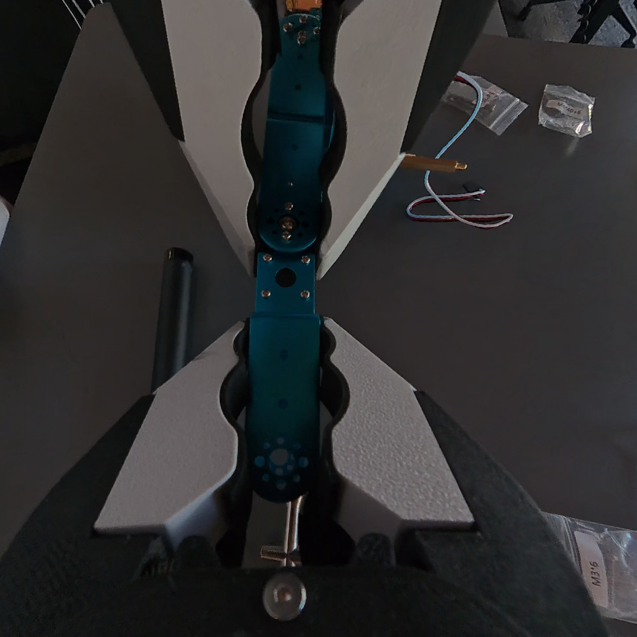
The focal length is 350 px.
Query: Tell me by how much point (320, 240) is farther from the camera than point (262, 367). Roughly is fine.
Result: Approx. 0.02 metres.
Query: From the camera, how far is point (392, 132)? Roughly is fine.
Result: Approx. 0.12 metres.
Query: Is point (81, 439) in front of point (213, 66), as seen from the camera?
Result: No.
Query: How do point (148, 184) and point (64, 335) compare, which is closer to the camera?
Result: Point (64, 335).
